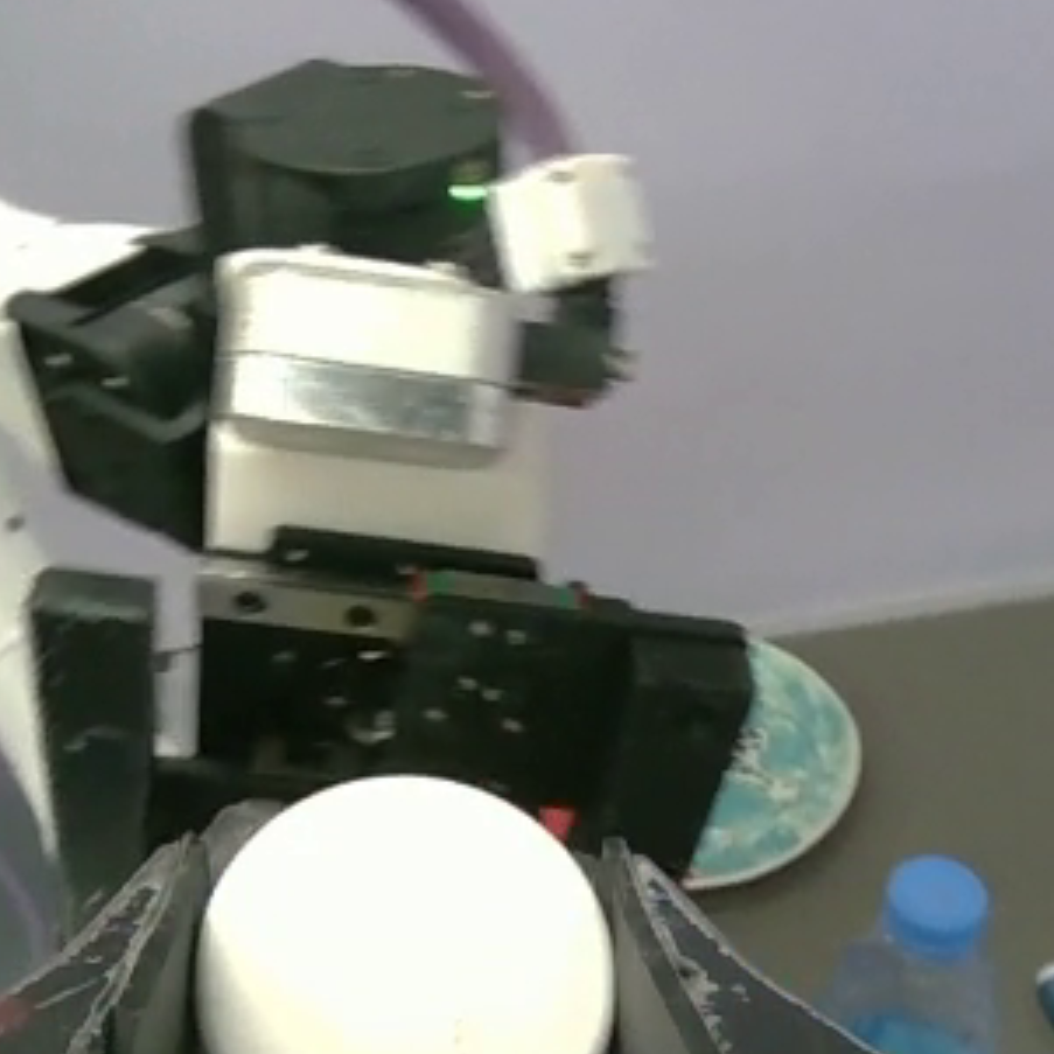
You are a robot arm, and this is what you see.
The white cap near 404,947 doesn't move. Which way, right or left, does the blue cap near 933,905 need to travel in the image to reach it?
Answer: Left.
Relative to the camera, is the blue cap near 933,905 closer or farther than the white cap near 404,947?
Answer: Farther.
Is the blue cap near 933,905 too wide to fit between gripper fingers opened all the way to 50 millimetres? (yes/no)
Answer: No.
